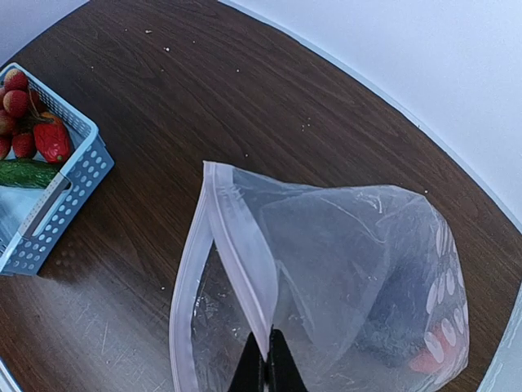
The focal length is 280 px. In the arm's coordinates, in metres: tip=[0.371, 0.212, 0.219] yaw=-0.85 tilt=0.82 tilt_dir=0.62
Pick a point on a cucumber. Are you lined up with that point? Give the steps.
Cucumber: pixel (24, 179)
Going straight down, the gripper lands at: (249, 318)
Error right in the image ≈ -0.306 m
Error up in the image ≈ 0.144 m
Image right, in the arm's axes = (cos(yaw), sin(yaw)) = (cos(-0.85), sin(-0.85)) = (0.660, -0.751)
Image up, in the arm's axes = (-sin(yaw), cos(yaw)) = (0.751, 0.660)
Move = error right × image right + error up × image up = -0.306 × (0.660, -0.751) + 0.144 × (0.751, 0.660) = (-0.094, 0.325) m
Goal = tip + move = (0.371, 0.212) + (-0.094, 0.325) = (0.277, 0.537) m
Length of the move = √((-0.094)² + 0.325²) = 0.338 m
Lined up (within 0.02 m)? 0.338 ≥ 0.02, so no
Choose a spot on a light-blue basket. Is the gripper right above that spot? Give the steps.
Light-blue basket: pixel (26, 251)
Going straight down, the gripper lands at: (249, 318)
Error right in the image ≈ -0.258 m
Error up in the image ≈ 0.048 m
Image right, in the arm's axes = (cos(yaw), sin(yaw)) = (cos(-0.85), sin(-0.85)) = (0.660, -0.751)
Image up, in the arm's axes = (-sin(yaw), cos(yaw)) = (0.751, 0.660)
Move = error right × image right + error up × image up = -0.258 × (0.660, -0.751) + 0.048 × (0.751, 0.660) = (-0.134, 0.225) m
Goal = tip + move = (0.371, 0.212) + (-0.134, 0.225) = (0.237, 0.437) m
Length of the move = √((-0.134)² + 0.225²) = 0.262 m
Lined up (within 0.02 m)? 0.262 ≥ 0.02, so no
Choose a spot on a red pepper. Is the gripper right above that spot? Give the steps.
Red pepper: pixel (51, 134)
Going straight down, the gripper lands at: (249, 318)
Error right in the image ≈ -0.270 m
Error up in the image ≈ 0.204 m
Image right, in the arm's axes = (cos(yaw), sin(yaw)) = (cos(-0.85), sin(-0.85)) = (0.660, -0.751)
Image up, in the arm's axes = (-sin(yaw), cos(yaw)) = (0.751, 0.660)
Move = error right × image right + error up × image up = -0.270 × (0.660, -0.751) + 0.204 × (0.751, 0.660) = (-0.025, 0.337) m
Goal = tip + move = (0.371, 0.212) + (-0.025, 0.337) = (0.346, 0.549) m
Length of the move = √((-0.025)² + 0.337²) = 0.338 m
Lined up (within 0.02 m)? 0.338 ≥ 0.02, so no
